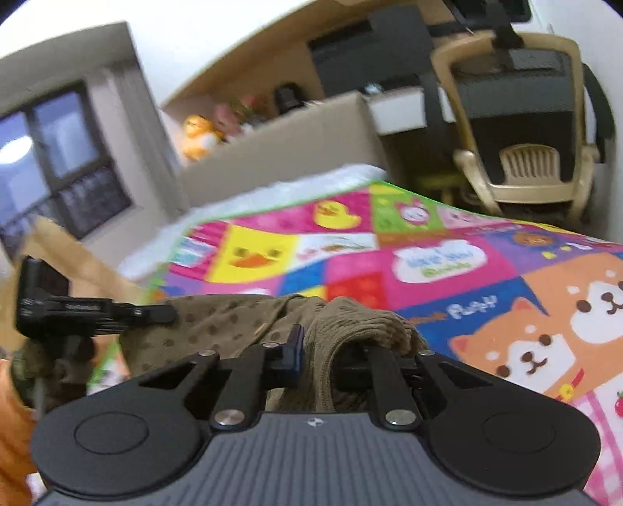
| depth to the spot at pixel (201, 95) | 195.3 centimeters |
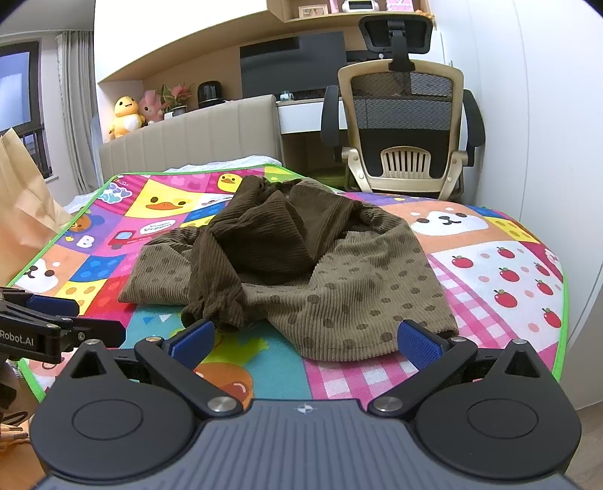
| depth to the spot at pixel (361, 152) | 101.7 centimeters |
